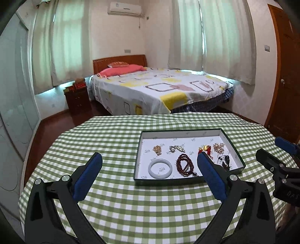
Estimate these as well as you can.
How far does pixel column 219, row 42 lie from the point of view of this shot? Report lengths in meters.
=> 1.163 meters.
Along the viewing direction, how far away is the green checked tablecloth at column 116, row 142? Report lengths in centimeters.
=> 42.9 centimeters.
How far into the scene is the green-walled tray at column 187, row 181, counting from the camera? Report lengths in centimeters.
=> 25.3 centimeters.
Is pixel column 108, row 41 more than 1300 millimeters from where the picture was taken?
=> Yes.
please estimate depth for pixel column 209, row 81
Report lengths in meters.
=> 1.255 meters.
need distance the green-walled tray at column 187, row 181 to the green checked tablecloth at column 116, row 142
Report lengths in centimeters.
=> 29.4 centimeters.
